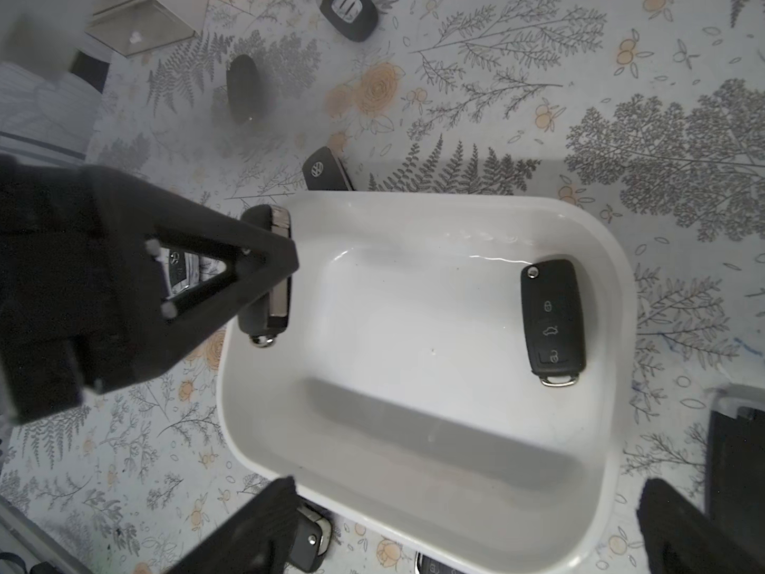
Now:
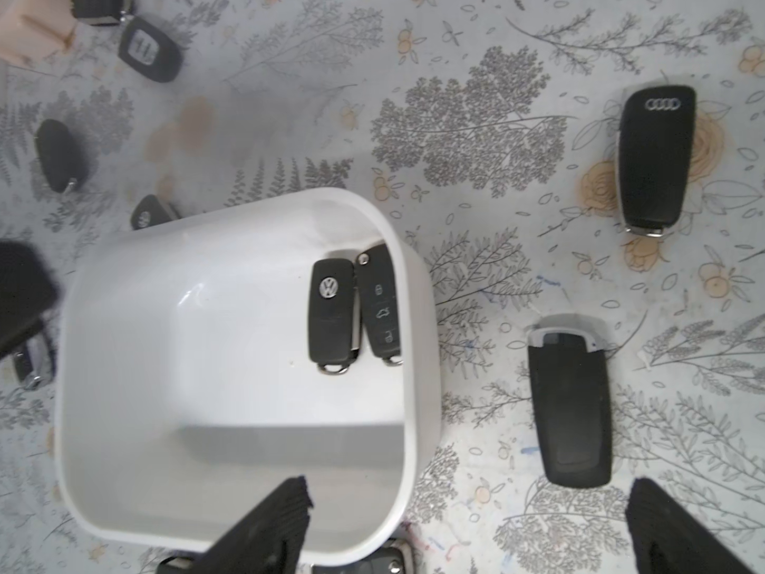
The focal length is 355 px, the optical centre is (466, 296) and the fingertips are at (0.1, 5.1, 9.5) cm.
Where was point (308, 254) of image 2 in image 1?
[475, 248]
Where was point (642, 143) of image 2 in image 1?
out of view
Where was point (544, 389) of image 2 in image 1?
[731, 467]
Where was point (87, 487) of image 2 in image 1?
[235, 408]
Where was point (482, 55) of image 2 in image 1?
[718, 85]
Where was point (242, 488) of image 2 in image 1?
[364, 456]
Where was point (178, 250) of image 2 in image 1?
[364, 219]
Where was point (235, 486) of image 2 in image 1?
[357, 452]
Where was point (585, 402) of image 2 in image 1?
out of view
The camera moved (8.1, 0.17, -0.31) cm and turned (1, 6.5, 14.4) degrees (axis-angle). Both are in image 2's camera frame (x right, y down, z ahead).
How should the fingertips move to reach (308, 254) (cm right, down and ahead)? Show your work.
Match in image 1: (475, 248)
Lens distortion: small
Corrected for the turn = (475, 248) rotated by (-1, -6.5, -14.4) degrees = (424, 258)
Shift in x = 424 - 308 = 116 px
Pixels from centre = 424 - 466 = -42 px
Depth = (focal length * move right - pixels from centre * move ahead) / shift = (355 * 8.1 - (-42) * (-0.31)) / 116 = (2875.5 - 13.02) / 116 = 2862.48 / 116 = 24.7 cm
Right of the camera: about -11.0 cm
Down from the camera: about -2.7 cm
From the fingertips = (right, down, depth) - fingertips = (-11.0, -2.7, 24.7) - (0.1, 5.1, 9.5) = (-11.1, -7.8, 15.2) cm
Would closing now pinch that exact spot? no
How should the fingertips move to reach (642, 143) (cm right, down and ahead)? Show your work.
Match in image 1: out of view, so can't triangulate
Depth: about 17.8 cm
Right of the camera: about 8.9 cm
Down from the camera: about -7.1 cm
From the fingertips = (right, down, depth) - fingertips = (8.9, -7.1, 17.8) - (0.1, 5.1, 9.5) = (8.8, -12.2, 8.3) cm
Would closing now pinch that exact spot? no
